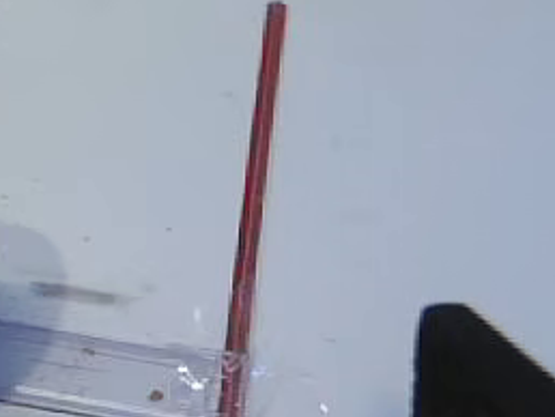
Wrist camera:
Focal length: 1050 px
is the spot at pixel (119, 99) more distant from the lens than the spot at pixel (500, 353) Yes
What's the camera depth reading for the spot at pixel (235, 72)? 55.6 centimeters
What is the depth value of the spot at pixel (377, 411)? 47.7 centimeters
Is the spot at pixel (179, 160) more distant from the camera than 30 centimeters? Yes
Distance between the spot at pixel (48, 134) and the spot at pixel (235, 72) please 10.6 centimeters
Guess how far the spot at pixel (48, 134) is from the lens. 52.3 centimeters
